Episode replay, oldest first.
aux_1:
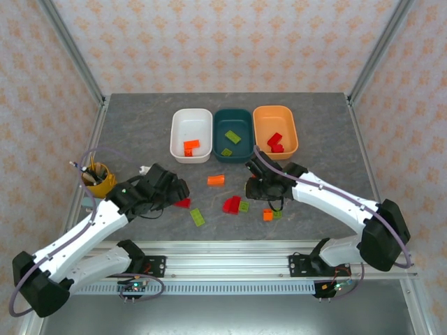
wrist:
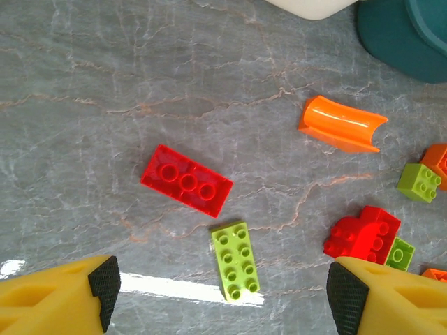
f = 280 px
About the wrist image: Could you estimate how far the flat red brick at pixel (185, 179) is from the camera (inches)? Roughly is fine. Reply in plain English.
Looks like 8 inches.
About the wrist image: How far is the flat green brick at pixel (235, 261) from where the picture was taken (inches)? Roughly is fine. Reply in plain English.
Its depth is about 9 inches.
